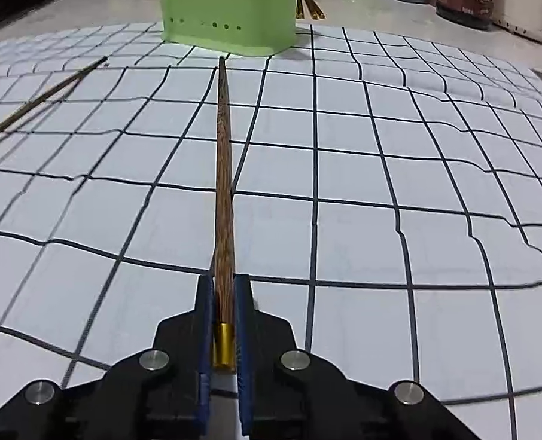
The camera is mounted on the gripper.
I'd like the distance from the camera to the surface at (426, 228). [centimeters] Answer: 16.6 centimeters
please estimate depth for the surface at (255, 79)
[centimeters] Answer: 27.4 centimeters
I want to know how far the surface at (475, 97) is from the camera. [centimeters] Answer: 28.6 centimeters
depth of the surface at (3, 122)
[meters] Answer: 0.223 meters
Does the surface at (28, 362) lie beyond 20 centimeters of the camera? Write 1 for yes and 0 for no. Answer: 0
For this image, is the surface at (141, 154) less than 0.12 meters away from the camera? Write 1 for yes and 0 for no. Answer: 0
